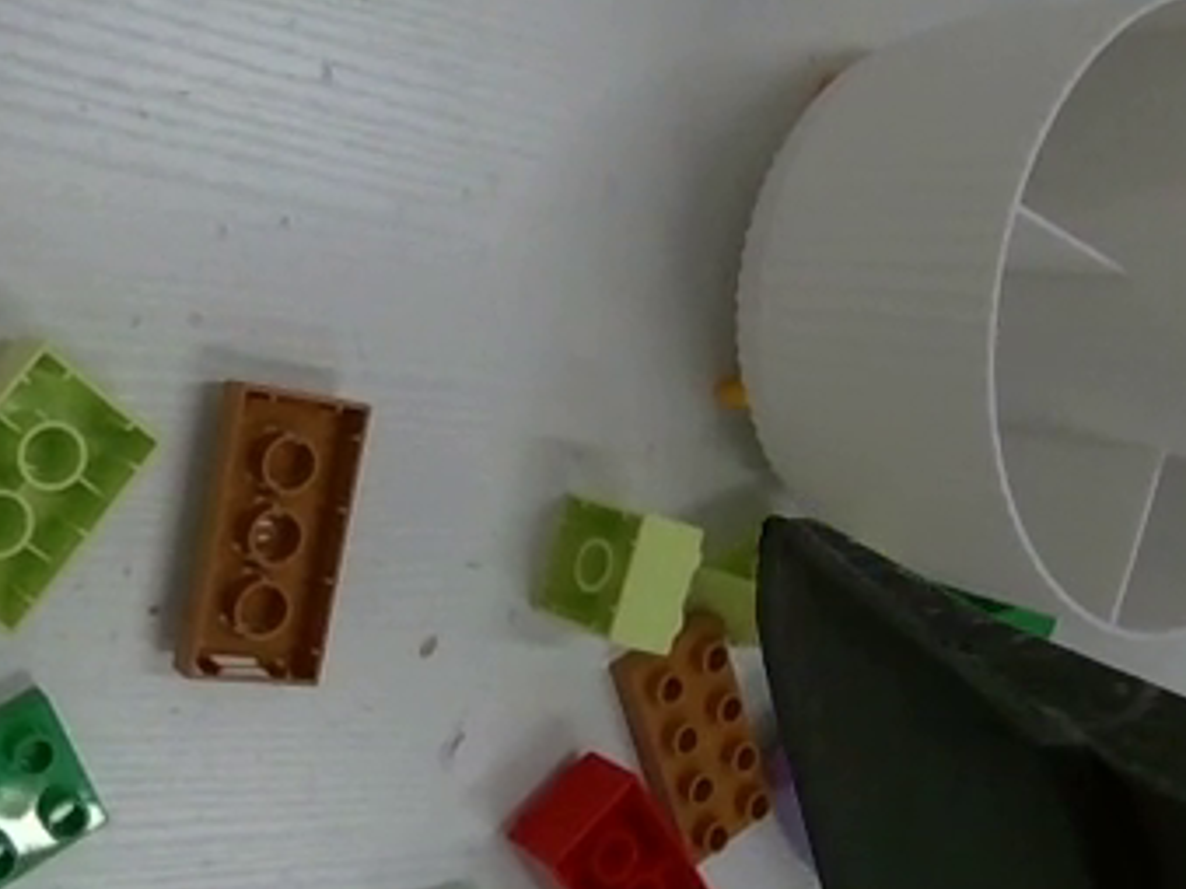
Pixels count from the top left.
To place the orange-brown brick at (683, 694) at the orange-brown studded plate at (271, 540), which direction across the image would it travel, left or right? Left
Which way in the image, up or down, should the robot move the orange-brown studded plate at (271, 540) to put it at the red lego at (589, 827)? Down
right or left: where does the red lego at (589, 827) have to go to get to the orange-brown studded plate at (271, 540)? Left
To reach the orange-brown brick at (683, 694) in this image, which way should the orange-brown studded plate at (271, 540) go vertically? Down
